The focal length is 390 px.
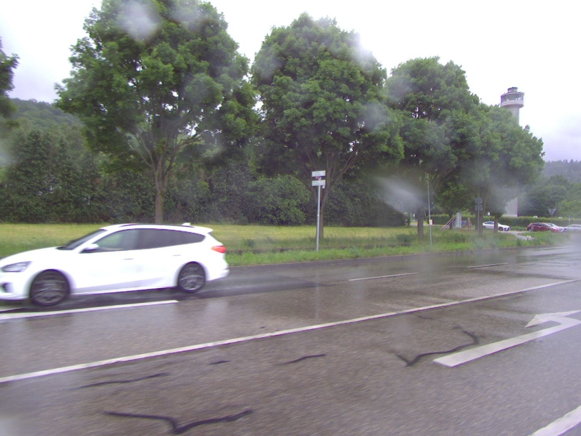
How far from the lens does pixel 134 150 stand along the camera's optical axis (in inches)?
653

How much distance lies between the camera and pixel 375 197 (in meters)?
69.3

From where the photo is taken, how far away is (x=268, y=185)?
2077 inches

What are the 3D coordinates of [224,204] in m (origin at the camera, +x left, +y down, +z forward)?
(8.74, -1.67, 51.09)

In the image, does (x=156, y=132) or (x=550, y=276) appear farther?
(x=156, y=132)

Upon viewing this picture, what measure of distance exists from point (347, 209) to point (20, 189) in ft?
145

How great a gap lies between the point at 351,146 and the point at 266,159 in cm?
470

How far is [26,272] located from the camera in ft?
30.6

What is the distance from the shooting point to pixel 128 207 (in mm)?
44053

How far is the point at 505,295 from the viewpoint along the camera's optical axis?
8.42 m

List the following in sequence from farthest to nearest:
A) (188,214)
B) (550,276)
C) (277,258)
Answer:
(188,214) → (277,258) → (550,276)

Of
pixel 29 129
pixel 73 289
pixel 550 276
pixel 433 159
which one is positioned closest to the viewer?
pixel 73 289

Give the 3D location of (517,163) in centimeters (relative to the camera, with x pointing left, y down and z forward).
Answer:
(-1673, -392, 3014)

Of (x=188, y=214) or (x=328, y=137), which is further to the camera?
(x=188, y=214)

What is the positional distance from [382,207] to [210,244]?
211 feet

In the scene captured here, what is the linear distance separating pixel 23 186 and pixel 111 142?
98.5 ft

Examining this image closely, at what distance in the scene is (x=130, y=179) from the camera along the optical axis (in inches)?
1772

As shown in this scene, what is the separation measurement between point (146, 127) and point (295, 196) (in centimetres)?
4273

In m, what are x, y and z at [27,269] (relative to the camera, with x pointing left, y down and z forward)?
(6.62, 1.25, 9.47)

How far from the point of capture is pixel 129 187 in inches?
1751

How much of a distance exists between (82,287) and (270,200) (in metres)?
47.7

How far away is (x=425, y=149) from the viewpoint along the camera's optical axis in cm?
2389

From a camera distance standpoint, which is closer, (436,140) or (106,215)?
(436,140)
